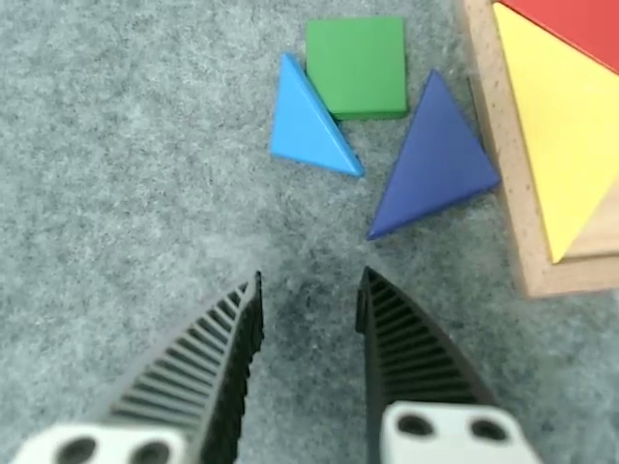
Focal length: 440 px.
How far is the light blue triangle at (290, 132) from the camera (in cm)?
15.5
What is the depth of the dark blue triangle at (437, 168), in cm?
14.8
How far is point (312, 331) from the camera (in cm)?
14.5
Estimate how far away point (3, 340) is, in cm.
15.6
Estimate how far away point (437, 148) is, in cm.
15.0
